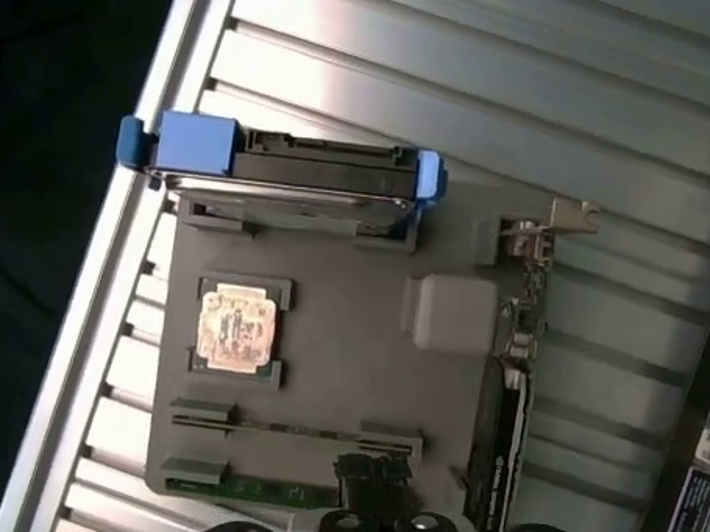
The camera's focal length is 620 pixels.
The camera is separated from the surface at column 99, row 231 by 15 in.
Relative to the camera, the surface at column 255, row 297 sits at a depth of 14 in.
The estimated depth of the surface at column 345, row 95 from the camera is 15 in.
